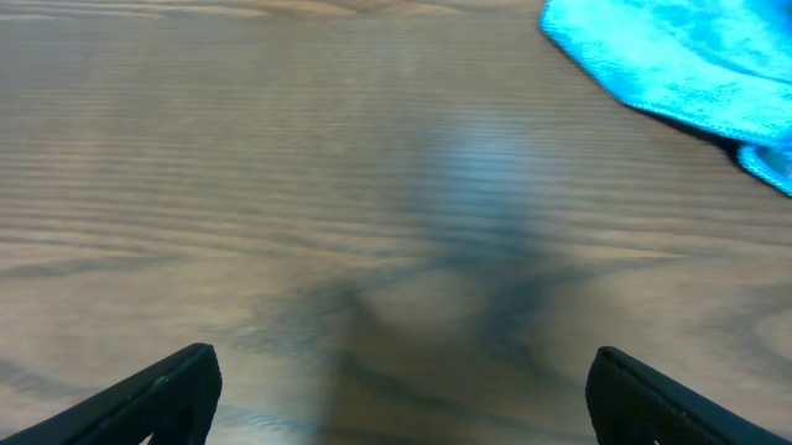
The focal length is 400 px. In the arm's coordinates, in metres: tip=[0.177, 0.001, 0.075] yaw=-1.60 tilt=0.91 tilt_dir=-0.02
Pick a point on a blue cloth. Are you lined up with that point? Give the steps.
Blue cloth: pixel (688, 57)
Spot straight below the gripper: (399, 389)
Offset right in the picture ≈ 0.179 m
Offset up in the picture ≈ 0.190 m
Picture right, in the arm's axes = (cos(yaw), sin(yaw)) = (cos(-1.60), sin(-1.60)) = (-0.029, -1.000)
Picture up, in the arm's axes = (-sin(yaw), cos(yaw)) = (1.000, -0.029)
Move = offset right × picture right + offset up × picture up = 0.179 × (-0.029, -1.000) + 0.190 × (1.000, -0.029) = (0.185, -0.185) m
Goal = tip + move = (0.177, 0.001) + (0.185, -0.185) = (0.362, -0.184) m
Distance to move = √(0.185² + (-0.185)²) = 0.262 m
Lined up (within 0.02 m)? 0.262 ≥ 0.02, so no
